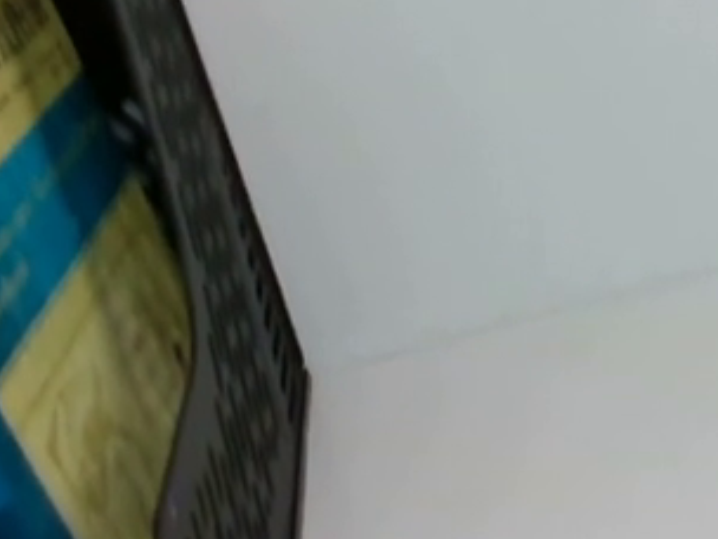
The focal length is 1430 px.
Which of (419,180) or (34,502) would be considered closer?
(34,502)

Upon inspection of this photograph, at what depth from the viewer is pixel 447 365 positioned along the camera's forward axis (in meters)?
0.611

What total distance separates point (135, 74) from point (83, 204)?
2.78 inches

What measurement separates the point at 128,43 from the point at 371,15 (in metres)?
0.128

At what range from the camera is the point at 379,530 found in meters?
0.519

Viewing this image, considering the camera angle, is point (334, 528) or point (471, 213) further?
point (471, 213)

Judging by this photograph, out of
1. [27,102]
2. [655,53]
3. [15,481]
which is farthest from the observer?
[655,53]

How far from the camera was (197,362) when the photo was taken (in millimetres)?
446

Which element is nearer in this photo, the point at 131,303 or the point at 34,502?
the point at 34,502

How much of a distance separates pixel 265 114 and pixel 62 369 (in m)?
0.161

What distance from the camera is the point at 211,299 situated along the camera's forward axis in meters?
0.486

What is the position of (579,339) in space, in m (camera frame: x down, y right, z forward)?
(0.029, 0.093, 0.597)

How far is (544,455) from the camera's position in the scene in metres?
0.531

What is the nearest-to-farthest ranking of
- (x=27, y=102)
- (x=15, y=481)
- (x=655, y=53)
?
(x=15, y=481)
(x=27, y=102)
(x=655, y=53)

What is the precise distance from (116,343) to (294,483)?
0.091 metres

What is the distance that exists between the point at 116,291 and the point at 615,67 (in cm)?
21.7

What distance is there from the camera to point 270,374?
0.556 metres

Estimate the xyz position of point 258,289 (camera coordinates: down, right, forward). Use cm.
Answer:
(0.8, -4.0, 57.5)

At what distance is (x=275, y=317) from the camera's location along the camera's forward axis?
593 millimetres

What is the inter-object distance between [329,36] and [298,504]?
0.183 m

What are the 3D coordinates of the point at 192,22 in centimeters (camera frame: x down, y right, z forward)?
(-9.7, -6.5, 56.6)

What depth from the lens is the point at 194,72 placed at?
0.552 metres

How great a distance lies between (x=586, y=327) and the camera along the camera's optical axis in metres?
0.606
